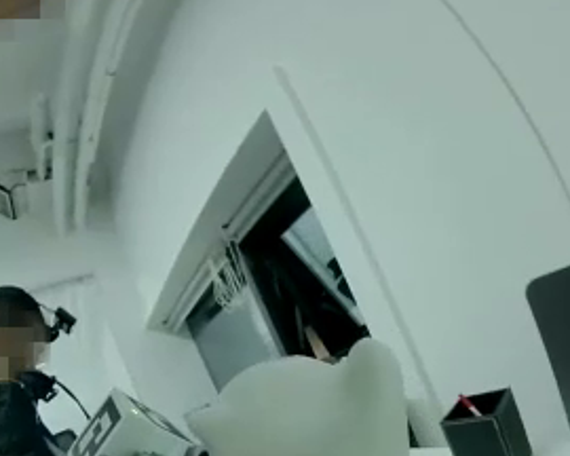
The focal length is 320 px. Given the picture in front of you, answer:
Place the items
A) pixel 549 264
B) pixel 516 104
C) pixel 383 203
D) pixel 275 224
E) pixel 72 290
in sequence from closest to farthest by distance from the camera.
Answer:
pixel 549 264, pixel 516 104, pixel 383 203, pixel 275 224, pixel 72 290

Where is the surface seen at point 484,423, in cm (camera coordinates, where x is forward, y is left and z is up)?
(28.3, -24.1, -22.3)

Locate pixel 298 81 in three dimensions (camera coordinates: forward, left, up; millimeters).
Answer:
(957, -28, 421)

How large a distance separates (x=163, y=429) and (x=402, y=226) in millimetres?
662

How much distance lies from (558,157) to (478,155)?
0.502 ft

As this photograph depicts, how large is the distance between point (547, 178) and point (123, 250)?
8.642ft

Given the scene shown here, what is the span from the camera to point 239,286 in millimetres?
1589

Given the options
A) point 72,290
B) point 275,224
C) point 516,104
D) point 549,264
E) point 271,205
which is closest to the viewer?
point 549,264

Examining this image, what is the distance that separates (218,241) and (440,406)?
126.2 cm

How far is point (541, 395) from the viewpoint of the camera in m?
0.446

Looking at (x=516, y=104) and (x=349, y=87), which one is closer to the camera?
(x=516, y=104)

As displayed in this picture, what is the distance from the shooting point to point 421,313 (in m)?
0.680

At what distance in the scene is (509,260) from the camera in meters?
0.532

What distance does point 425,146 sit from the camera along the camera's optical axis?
675 millimetres

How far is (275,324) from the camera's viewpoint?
4.832 ft

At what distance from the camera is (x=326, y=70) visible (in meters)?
0.879

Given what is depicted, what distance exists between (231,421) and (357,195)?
760mm

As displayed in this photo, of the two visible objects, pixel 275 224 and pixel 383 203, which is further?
pixel 275 224

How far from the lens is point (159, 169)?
67.80 inches

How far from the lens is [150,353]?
7.289 ft

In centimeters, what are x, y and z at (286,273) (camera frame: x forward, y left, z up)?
(160.4, -0.2, -22.0)

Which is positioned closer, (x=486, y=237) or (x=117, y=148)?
(x=486, y=237)

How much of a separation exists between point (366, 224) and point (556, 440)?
626mm
